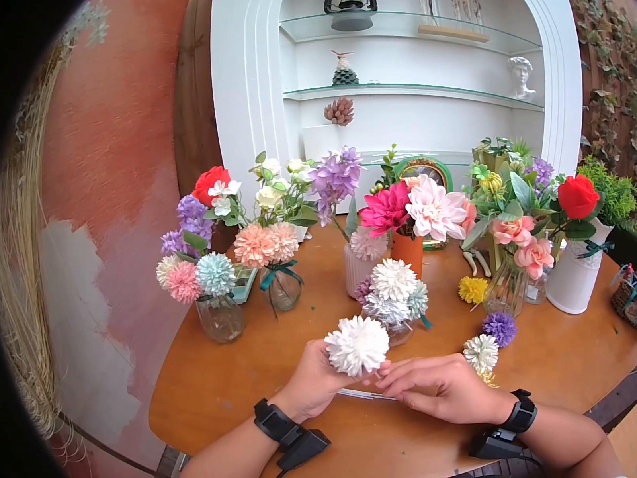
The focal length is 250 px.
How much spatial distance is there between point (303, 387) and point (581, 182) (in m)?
0.414

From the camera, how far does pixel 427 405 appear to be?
7.66 inches

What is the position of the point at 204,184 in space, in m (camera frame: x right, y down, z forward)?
(-0.169, -0.079, 0.324)

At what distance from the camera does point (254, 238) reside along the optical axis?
35.9cm

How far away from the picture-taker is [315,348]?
261 mm

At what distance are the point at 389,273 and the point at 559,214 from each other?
0.272 metres

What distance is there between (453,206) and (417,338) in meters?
0.224

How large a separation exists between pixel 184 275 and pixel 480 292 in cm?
51.1

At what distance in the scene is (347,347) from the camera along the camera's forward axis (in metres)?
0.212

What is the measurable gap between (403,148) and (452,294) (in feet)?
1.442

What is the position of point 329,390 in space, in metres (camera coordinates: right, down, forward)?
(0.006, 0.163, 0.228)

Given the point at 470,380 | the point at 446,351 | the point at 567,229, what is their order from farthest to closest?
the point at 446,351
the point at 567,229
the point at 470,380

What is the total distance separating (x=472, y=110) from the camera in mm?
580

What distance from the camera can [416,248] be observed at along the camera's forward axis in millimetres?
413

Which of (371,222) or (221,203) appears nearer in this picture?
(221,203)

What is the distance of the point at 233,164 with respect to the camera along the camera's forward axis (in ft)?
1.967

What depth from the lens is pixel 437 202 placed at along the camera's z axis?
1.054ft

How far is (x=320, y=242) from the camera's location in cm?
70.0

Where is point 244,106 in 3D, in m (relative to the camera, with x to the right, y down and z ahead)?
(-0.194, -0.324, 0.524)

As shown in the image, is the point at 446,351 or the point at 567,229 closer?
the point at 567,229

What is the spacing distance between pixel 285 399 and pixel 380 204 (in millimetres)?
311

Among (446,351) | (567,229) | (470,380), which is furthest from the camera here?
(446,351)
